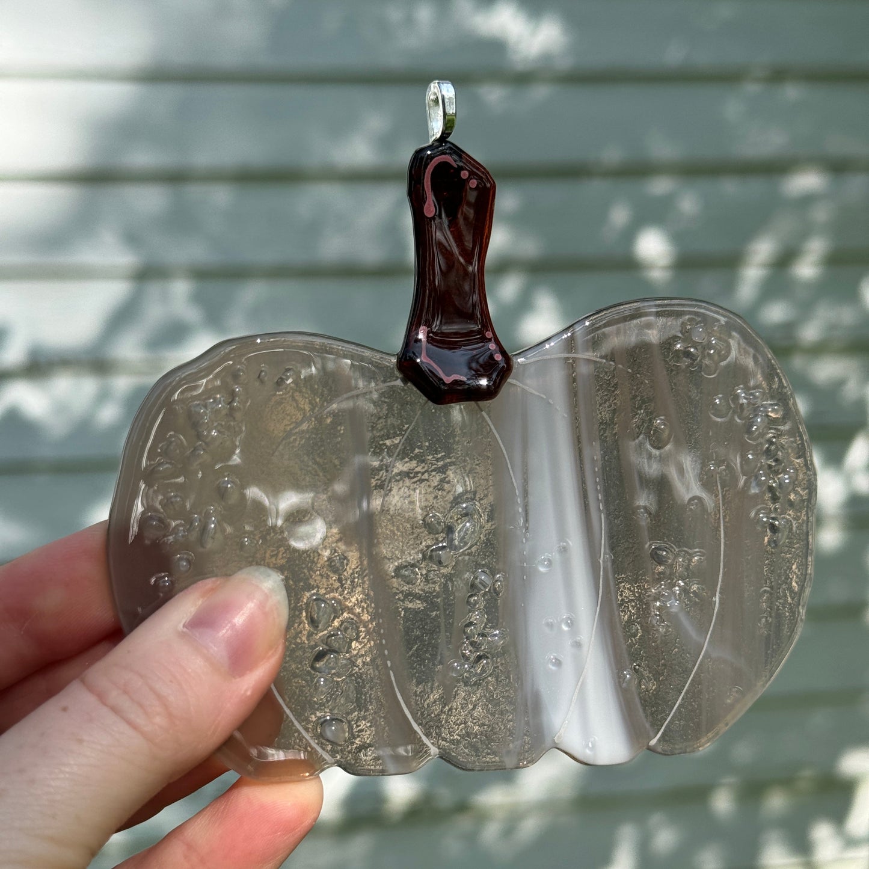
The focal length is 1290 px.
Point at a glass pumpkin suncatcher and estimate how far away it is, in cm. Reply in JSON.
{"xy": [484, 515], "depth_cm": 19.6}
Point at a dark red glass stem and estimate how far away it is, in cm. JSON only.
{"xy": [452, 279], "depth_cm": 18.8}
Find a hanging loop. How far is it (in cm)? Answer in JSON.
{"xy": [441, 109], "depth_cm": 18.7}
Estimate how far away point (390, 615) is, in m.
0.195
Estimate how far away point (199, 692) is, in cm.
18.2
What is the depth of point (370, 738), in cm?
19.6
